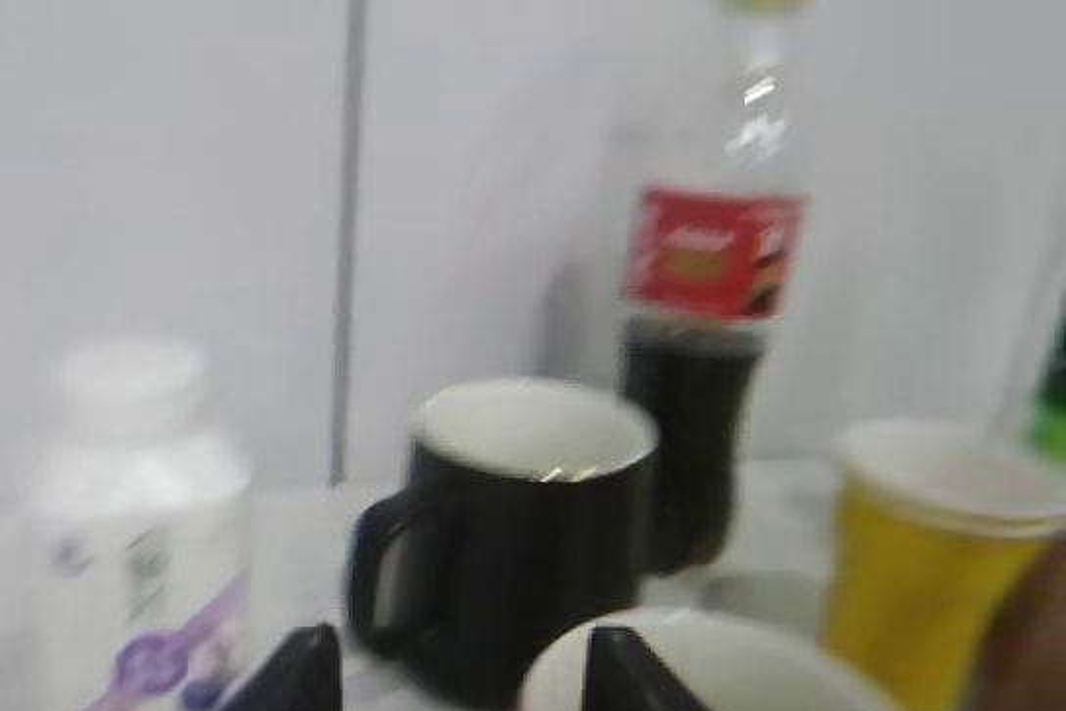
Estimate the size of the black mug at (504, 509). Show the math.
Real size ≈ 12.1 cm
Edge pixels: (472, 707), (526, 378)
Apparent size = √((526 − 472)² + (707 − 378)²) = 333 px
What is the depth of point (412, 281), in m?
0.443
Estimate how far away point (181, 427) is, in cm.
24.8
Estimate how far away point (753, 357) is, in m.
0.379
